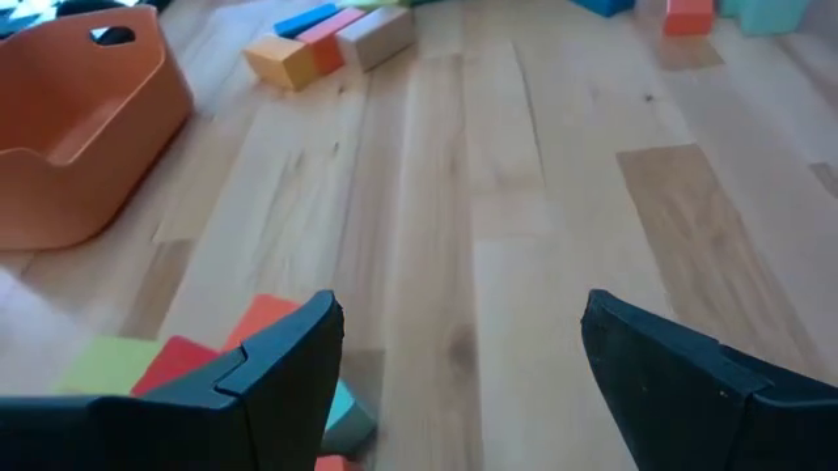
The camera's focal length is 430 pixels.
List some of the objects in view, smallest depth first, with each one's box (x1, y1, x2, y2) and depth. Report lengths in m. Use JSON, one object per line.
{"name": "teal block", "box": [321, 379, 376, 457], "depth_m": 0.161}
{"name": "light green block", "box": [56, 336, 164, 395], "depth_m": 0.207}
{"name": "orange block", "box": [244, 34, 319, 90], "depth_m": 0.353}
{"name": "white block", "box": [337, 7, 415, 71], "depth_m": 0.353}
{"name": "orange block", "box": [296, 8, 365, 76], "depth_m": 0.359}
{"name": "orange plastic basket", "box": [0, 7, 192, 250], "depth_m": 0.400}

